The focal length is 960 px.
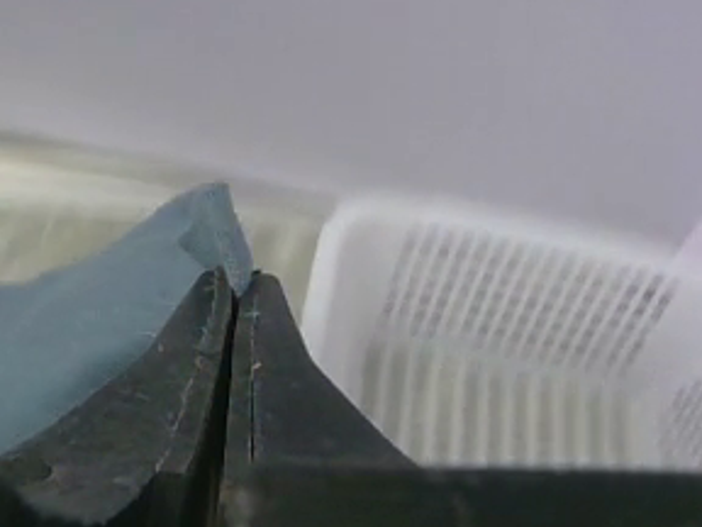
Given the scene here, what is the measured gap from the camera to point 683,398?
0.609 meters

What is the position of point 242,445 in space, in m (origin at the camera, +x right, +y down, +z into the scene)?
(-0.009, 0.016, 0.084)

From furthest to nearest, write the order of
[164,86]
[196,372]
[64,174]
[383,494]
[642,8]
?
[64,174], [164,86], [642,8], [196,372], [383,494]

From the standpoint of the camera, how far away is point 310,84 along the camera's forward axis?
1.935 ft

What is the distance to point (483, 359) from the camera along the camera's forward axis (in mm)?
630

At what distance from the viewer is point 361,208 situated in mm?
553

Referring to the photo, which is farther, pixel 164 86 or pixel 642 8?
pixel 164 86

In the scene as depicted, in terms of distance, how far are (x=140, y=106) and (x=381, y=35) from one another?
177 millimetres

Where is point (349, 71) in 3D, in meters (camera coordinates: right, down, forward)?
(-0.001, -0.117, 0.577)

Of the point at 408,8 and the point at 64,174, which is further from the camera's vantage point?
the point at 64,174

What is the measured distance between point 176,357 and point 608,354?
1.814 ft

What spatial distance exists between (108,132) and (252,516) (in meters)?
0.646

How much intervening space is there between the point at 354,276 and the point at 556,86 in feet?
0.540

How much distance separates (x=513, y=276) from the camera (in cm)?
58.8

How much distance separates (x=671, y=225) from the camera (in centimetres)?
68.6

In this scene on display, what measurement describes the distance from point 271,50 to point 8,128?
0.214m

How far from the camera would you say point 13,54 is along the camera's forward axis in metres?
0.581

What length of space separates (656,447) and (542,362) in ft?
0.274

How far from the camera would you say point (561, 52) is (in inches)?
21.51

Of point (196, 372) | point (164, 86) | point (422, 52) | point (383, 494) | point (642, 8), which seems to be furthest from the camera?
point (164, 86)

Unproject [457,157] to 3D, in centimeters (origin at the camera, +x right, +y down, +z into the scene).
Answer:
(7.0, -7.1, 64.3)

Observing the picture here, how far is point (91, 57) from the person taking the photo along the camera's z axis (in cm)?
58.1

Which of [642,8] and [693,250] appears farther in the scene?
[693,250]
